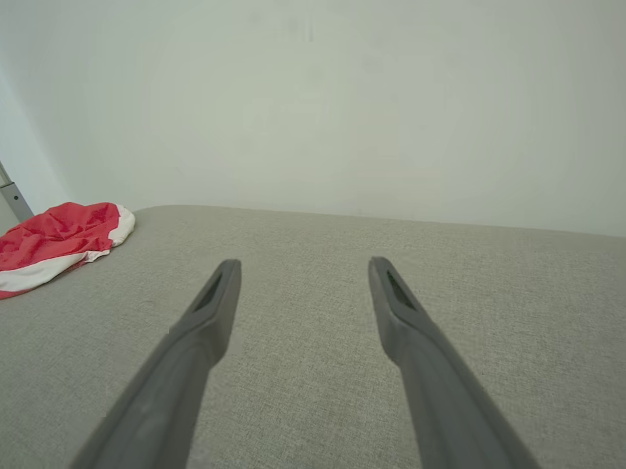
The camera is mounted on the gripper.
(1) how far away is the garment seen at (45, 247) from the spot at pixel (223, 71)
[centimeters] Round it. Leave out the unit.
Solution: 45
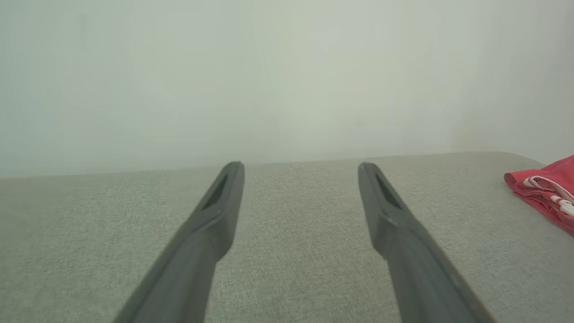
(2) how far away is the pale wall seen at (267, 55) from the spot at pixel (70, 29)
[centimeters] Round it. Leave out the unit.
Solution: 27
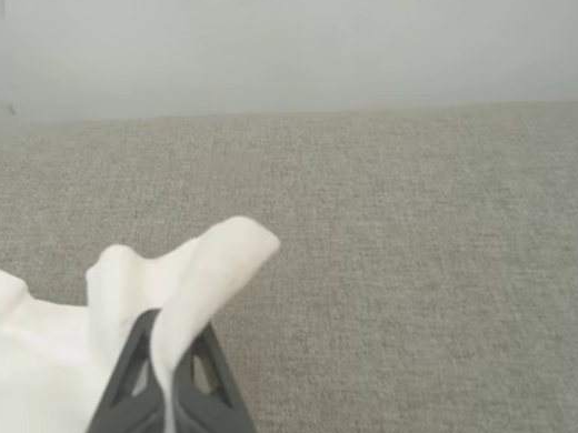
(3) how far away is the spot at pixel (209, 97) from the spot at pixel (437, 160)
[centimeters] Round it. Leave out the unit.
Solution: 26
